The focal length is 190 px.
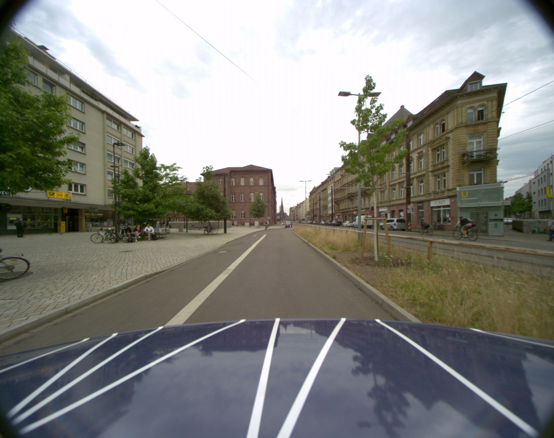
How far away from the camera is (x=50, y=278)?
582cm

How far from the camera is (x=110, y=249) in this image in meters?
11.6

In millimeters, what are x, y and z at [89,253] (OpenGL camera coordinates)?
(-10075, -1720, -10396)

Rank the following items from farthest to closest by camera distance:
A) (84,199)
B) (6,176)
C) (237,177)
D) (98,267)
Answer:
(237,177)
(84,199)
(98,267)
(6,176)

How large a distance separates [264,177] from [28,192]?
54.0m

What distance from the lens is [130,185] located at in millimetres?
16091

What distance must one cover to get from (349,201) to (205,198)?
1823 inches

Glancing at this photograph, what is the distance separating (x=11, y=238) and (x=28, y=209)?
34.7ft

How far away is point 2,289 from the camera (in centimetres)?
506

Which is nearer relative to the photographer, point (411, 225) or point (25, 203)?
point (25, 203)

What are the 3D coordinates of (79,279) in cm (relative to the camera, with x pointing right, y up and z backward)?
(-584, -171, -573)

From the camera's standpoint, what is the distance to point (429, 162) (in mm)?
26545

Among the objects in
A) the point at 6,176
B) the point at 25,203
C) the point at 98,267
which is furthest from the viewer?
the point at 25,203

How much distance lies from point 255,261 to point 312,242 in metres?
5.23

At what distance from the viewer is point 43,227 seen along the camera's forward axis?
23606mm

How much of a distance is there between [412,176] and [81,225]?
47815 mm

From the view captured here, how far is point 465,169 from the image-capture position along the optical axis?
21.9 metres

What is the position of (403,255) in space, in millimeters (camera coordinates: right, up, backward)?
(4487, -1241, -6959)

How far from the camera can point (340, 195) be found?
216 feet

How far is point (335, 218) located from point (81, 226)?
65.9 metres

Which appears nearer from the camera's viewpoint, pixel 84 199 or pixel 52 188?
pixel 52 188

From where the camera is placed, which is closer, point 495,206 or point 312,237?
point 312,237

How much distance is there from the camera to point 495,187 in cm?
1656
